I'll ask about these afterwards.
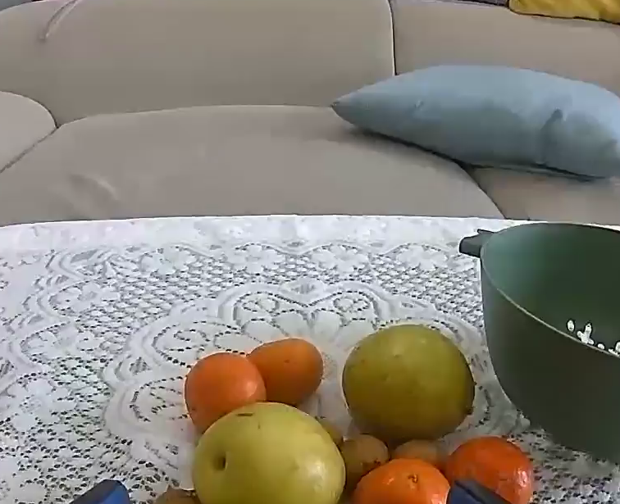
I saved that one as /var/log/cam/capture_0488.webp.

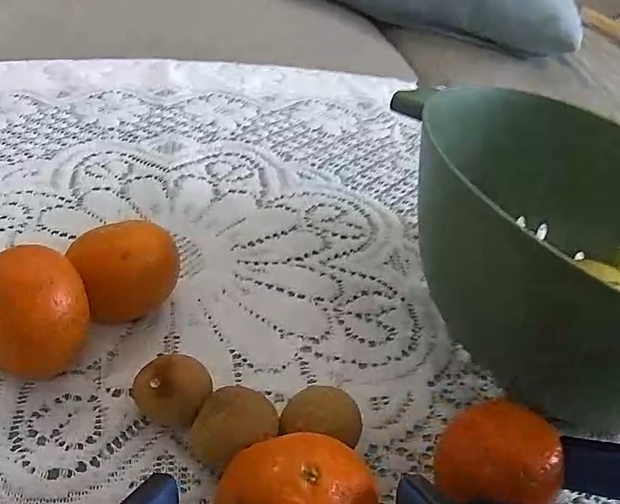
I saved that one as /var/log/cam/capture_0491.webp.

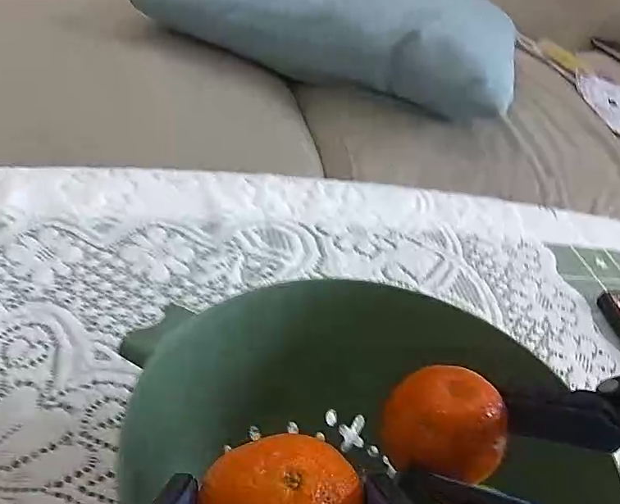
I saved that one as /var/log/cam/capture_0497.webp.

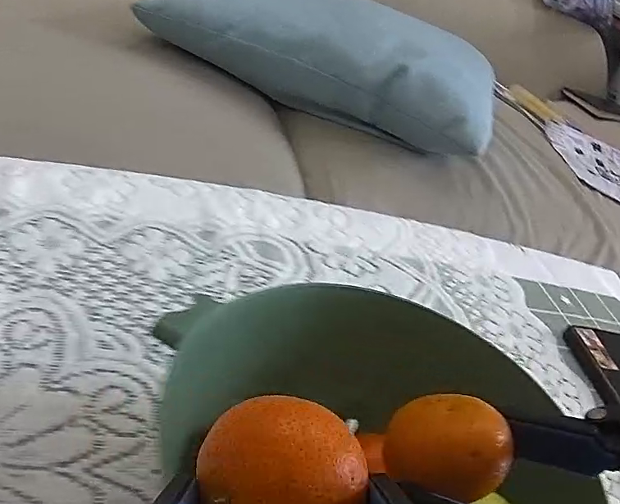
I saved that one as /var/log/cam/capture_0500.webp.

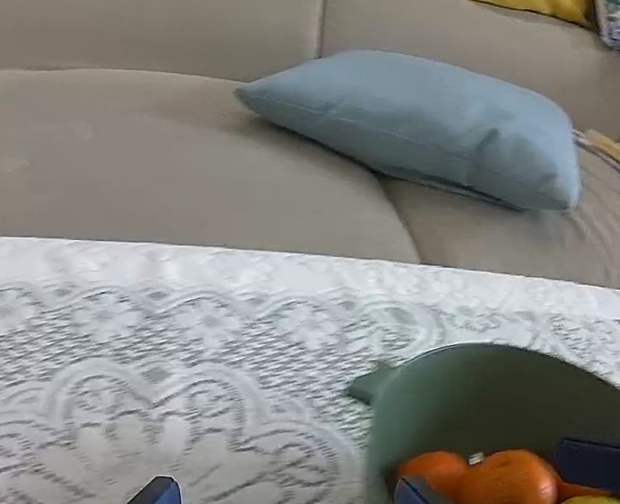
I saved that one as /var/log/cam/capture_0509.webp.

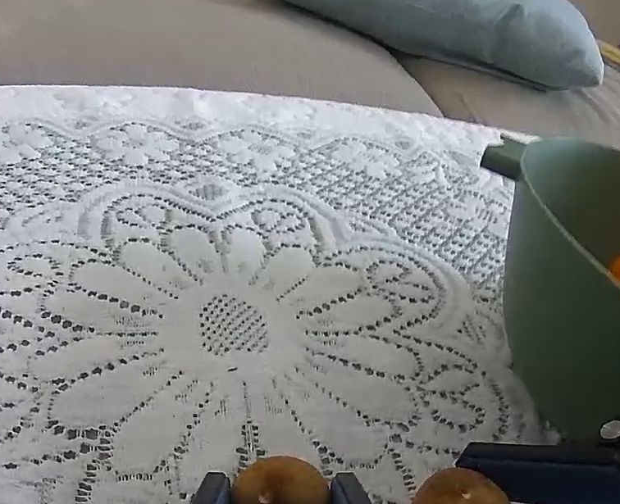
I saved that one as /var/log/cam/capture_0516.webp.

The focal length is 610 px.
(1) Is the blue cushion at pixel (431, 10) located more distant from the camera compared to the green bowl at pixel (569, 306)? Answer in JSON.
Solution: {"result": true}
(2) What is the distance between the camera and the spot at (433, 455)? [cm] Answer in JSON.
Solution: {"result_cm": 20.1}
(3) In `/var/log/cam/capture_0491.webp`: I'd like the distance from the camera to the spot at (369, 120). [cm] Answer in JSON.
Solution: {"result_cm": 44.7}
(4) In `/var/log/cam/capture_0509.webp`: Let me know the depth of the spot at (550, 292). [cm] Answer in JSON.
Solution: {"result_cm": 60.0}
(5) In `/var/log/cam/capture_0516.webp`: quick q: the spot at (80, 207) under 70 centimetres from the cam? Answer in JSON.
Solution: {"result": true}
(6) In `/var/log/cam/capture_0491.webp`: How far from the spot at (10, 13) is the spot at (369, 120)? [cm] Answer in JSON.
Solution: {"result_cm": 40.5}
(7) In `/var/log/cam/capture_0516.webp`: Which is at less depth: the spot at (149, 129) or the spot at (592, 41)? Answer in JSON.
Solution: {"result": "spot at (149, 129)"}
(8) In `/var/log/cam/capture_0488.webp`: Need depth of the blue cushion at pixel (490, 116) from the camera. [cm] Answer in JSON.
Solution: {"result_cm": 83.3}
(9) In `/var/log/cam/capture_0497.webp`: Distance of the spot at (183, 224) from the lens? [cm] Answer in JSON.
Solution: {"result_cm": 42.7}
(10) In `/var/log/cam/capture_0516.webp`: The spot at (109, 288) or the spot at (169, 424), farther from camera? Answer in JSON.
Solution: {"result": "spot at (109, 288)"}
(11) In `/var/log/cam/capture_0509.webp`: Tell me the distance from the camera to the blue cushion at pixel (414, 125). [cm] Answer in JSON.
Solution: {"result_cm": 74.2}
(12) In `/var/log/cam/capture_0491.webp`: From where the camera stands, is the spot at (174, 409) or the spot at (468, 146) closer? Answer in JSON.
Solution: {"result": "spot at (174, 409)"}
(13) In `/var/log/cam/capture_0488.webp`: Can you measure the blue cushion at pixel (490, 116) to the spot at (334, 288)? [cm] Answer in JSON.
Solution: {"result_cm": 47.4}
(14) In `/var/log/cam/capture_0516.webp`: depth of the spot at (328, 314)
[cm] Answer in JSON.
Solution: {"result_cm": 25.6}
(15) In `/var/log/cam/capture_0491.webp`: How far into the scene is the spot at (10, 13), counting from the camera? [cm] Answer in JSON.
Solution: {"result_cm": 55.9}
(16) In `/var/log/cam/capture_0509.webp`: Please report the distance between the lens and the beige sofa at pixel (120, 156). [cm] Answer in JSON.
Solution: {"result_cm": 66.8}
